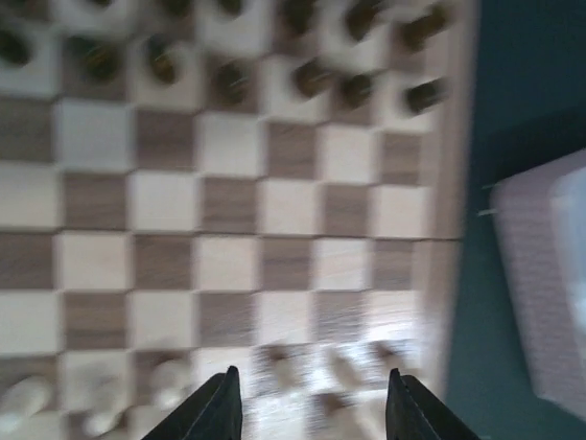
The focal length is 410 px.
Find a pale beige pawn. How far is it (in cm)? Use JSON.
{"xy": [170, 376], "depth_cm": 20.7}
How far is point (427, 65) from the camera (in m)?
0.22
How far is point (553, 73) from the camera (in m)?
0.27
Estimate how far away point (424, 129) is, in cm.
22.5
